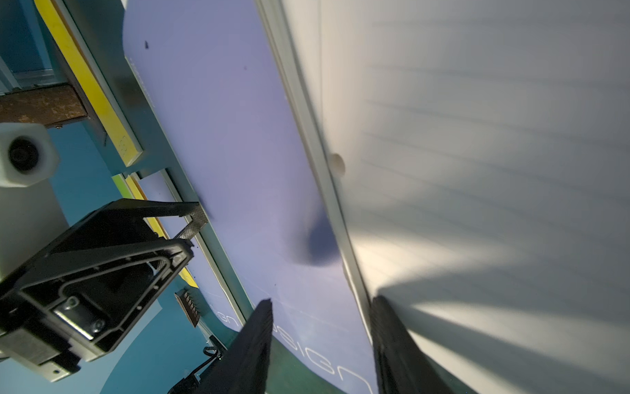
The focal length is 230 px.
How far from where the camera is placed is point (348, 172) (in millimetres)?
75

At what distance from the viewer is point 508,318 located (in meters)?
0.062

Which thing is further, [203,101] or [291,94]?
[203,101]

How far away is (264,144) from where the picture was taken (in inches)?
3.39

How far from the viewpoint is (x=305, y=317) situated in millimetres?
146

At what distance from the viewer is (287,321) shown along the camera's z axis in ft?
0.552

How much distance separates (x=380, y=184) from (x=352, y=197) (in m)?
0.013

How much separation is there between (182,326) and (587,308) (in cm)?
97.8

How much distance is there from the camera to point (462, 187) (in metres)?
0.055

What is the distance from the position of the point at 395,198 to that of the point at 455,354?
57mm

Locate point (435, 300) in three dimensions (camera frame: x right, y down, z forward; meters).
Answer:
(0.039, 0.031, 0.076)

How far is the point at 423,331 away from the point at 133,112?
292mm

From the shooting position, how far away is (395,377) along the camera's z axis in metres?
0.066

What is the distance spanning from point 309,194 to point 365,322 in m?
0.062

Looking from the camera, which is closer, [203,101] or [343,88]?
[343,88]

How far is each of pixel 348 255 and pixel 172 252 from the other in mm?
122

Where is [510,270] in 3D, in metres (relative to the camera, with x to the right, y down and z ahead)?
(0.048, 0.017, 0.057)

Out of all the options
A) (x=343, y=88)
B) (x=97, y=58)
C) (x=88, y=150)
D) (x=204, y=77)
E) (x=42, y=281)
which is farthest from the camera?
(x=88, y=150)

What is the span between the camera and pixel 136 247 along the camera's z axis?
0.473ft

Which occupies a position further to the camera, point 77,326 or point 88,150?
point 88,150

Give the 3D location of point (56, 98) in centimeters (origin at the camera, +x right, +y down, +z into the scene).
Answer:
(-44.0, -15.5, 39.0)

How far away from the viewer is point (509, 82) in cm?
4.2

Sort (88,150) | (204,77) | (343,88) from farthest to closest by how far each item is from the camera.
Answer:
1. (88,150)
2. (204,77)
3. (343,88)
